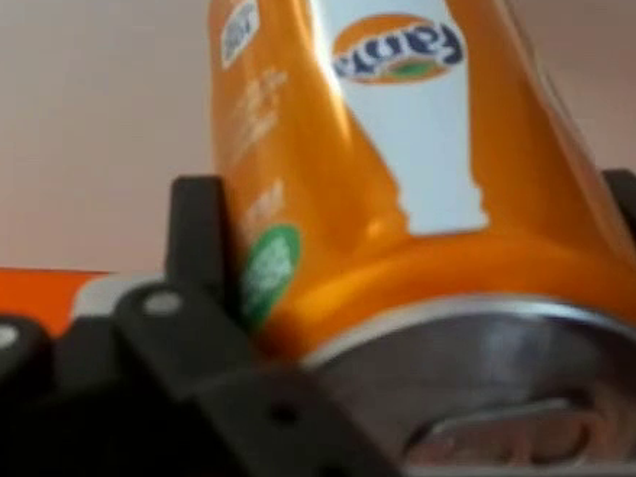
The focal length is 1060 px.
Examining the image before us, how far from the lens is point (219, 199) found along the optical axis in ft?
0.512

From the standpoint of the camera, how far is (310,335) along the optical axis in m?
0.128

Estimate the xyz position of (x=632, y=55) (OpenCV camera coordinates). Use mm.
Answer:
(79, -47, 273)

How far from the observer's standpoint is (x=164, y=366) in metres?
0.110

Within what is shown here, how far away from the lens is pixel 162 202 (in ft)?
1.136

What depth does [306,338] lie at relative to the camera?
12.8 centimetres

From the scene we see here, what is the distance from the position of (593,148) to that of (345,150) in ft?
0.621

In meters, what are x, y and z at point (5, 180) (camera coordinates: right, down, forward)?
(-0.101, -0.018, 0.332)

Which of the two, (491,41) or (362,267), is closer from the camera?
(362,267)

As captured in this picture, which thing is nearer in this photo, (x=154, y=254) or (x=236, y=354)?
(x=236, y=354)

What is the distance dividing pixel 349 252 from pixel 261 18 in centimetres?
5.4

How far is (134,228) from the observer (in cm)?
36.3

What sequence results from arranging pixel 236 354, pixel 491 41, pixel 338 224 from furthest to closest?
pixel 491 41 > pixel 338 224 > pixel 236 354

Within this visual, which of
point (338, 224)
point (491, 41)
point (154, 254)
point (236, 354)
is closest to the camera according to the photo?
point (236, 354)

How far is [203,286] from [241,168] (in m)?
0.026

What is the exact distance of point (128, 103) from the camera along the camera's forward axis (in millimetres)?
292

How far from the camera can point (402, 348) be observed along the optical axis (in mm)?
126

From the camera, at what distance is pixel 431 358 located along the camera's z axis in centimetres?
12.7

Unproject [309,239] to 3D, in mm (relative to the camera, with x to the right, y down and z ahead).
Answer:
(-1, 0, 133)

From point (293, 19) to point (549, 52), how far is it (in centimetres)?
12.7

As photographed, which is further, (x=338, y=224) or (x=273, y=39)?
(x=273, y=39)

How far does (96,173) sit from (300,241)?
0.206 meters

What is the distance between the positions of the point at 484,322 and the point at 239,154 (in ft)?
0.157
